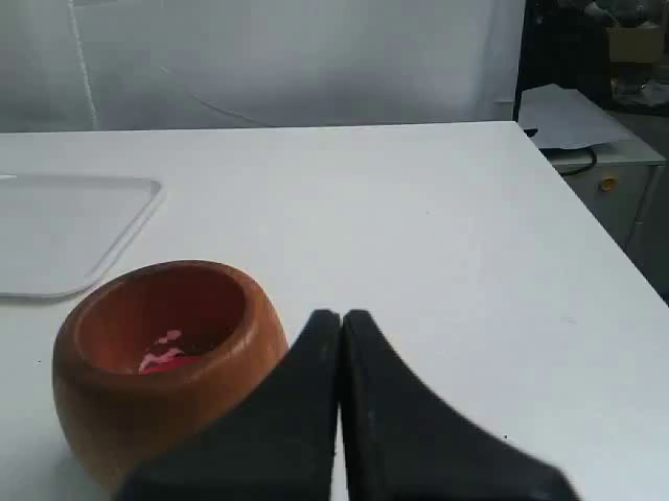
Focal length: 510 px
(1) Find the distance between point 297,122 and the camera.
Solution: approx. 30.8 in
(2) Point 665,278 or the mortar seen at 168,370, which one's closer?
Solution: the mortar seen at 168,370
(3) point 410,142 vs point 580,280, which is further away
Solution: point 410,142
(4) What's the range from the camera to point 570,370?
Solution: approx. 13.6 in
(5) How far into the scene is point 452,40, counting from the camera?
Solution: approx. 28.1 in
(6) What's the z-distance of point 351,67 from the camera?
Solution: approx. 29.0 in
